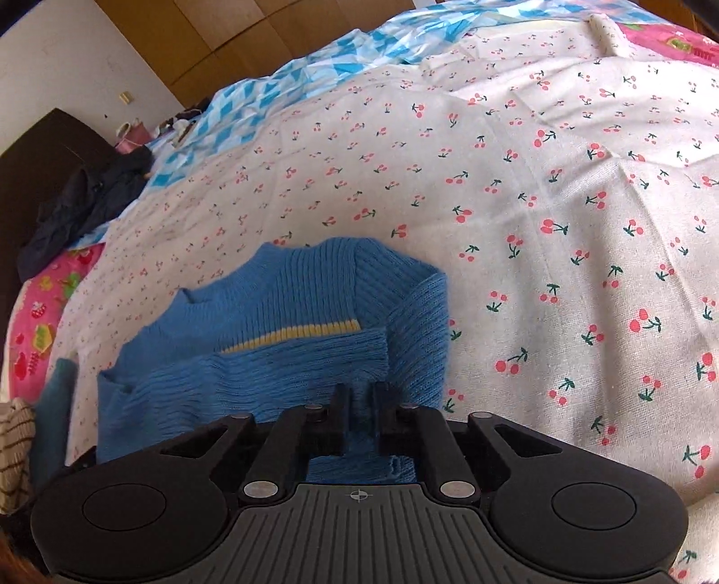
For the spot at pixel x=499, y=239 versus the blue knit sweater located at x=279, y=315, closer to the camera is the spot at pixel x=499, y=239.
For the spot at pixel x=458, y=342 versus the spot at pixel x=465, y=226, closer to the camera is the spot at pixel x=458, y=342.
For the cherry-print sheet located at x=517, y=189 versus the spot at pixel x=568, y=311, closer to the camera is the spot at pixel x=568, y=311.
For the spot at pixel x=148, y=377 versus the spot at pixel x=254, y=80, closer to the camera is the spot at pixel x=148, y=377.
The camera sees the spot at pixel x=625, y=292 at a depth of 12.5 centimeters.
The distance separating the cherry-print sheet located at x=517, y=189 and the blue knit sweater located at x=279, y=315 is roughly 18.7 centimeters.
